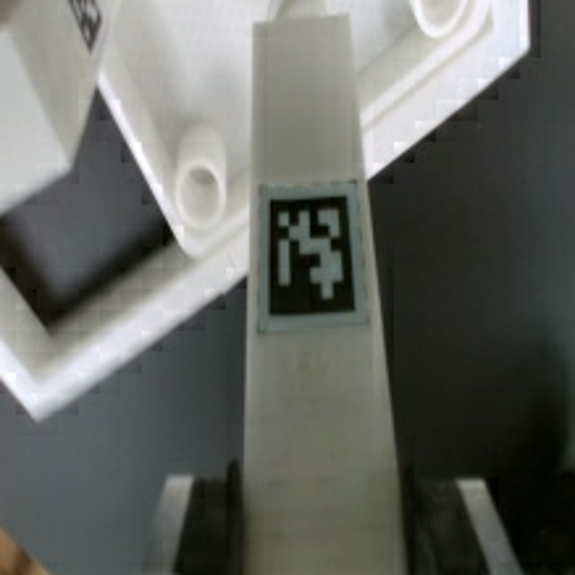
Q1. how far behind the point at x=442, y=93, depth-wise, is the point at x=11, y=500?
Options: 33.7 cm | 17.4 cm
A1. 17.4 cm

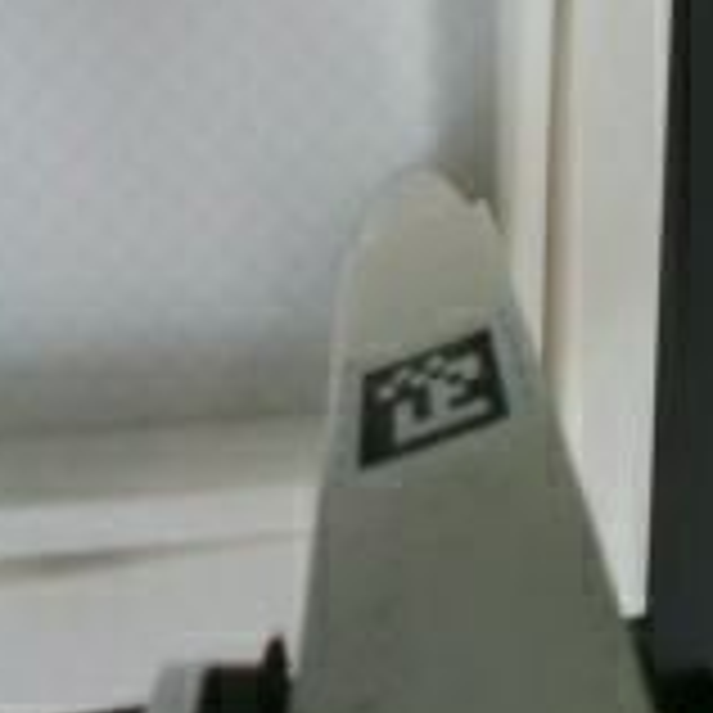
Q2. how far behind the point at x=512, y=115, depth-wise, is the point at x=128, y=408?
Options: 2.9 cm | 10.6 cm | 1.5 cm | 5.6 cm
A2. 2.9 cm

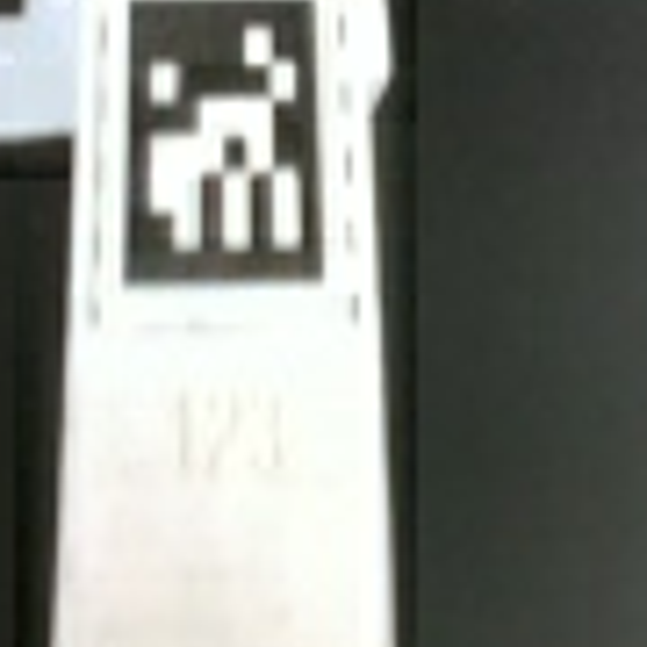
Q3. how far behind the point at x=291, y=53, depth-wise, is the point at x=10, y=197?
Options: 2.0 cm | 1.0 cm | 8.9 cm | 4.3 cm
A3. 4.3 cm

